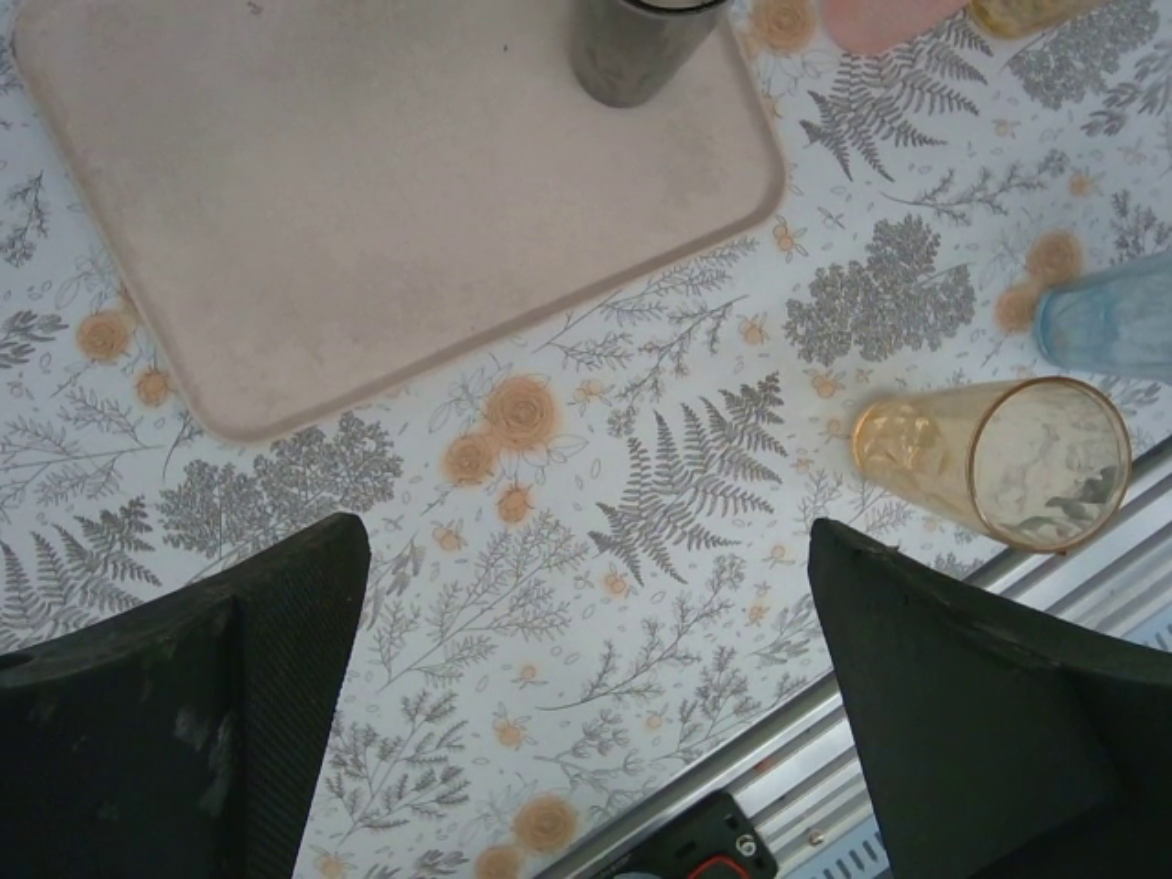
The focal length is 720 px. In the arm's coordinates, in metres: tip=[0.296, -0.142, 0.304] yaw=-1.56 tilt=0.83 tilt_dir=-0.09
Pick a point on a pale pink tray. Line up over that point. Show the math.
Pale pink tray: at (339, 193)
Spot straight below the gripper: (537, 450)
Error right in the image ≈ -0.115 m
Error up in the image ≈ 0.151 m
Image right, in the arm's axes = (cos(yaw), sin(yaw)) = (cos(-1.56), sin(-1.56)) = (0.011, -1.000)
Image up, in the arm's axes = (-sin(yaw), cos(yaw)) = (1.000, 0.011)
Move = error right * image right + error up * image up = -0.115 * (0.011, -1.000) + 0.151 * (1.000, 0.011) = (0.150, 0.117) m
New position = tip + move = (0.296, -0.142) + (0.150, 0.117) = (0.446, -0.025) m
Length of the move = sqrt(0.150^2 + 0.117^2) = 0.190 m
Lined up already (within 0.02 m)? 0.190 >= 0.02, so no
